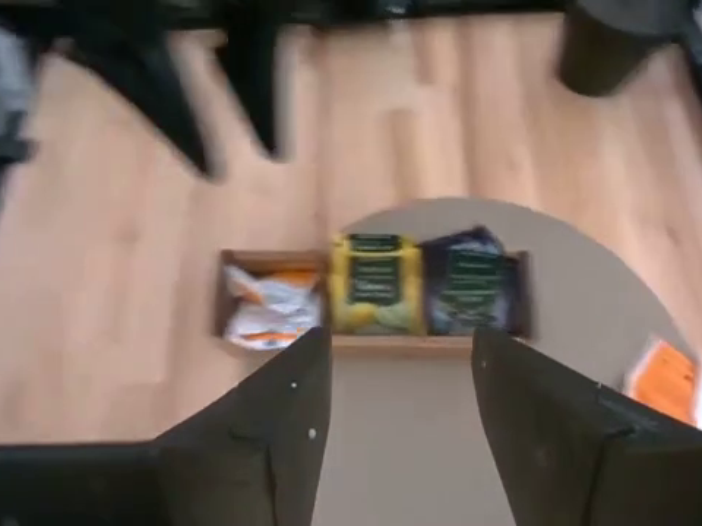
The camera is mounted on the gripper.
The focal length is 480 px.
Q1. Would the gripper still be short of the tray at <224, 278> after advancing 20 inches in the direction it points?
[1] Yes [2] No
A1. [2]

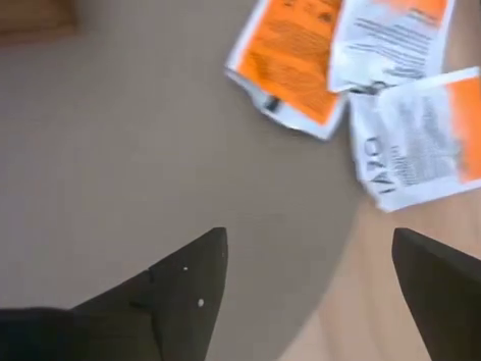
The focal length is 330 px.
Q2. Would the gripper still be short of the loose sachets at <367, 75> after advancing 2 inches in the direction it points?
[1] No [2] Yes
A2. [2]

